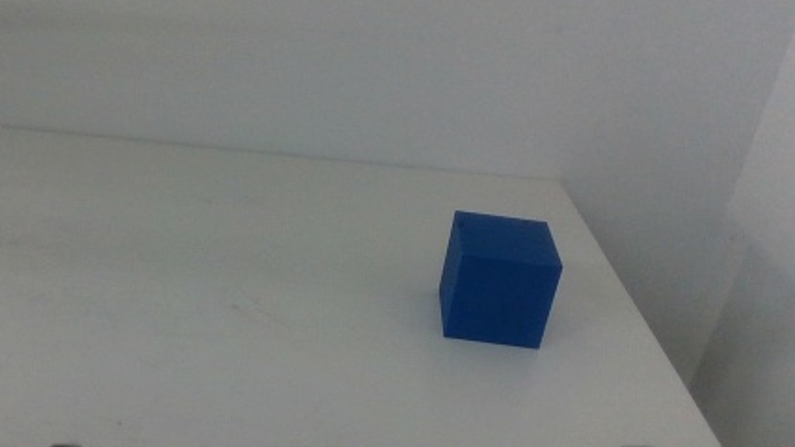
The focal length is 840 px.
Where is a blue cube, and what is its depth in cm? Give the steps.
Location: (498, 278)
Edge pixels: (492, 343), (508, 218)
Span in pixels = √((508 - 492)² + (343 - 218)²) = 126 px
Actual span ≈ 7.0 cm
Depth = focal length × actual span / span in pixels = 840 × 7.0 / 126 = 46.7 cm
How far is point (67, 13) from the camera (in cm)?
60.8
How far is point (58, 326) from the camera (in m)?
0.42
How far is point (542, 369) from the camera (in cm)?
43.9
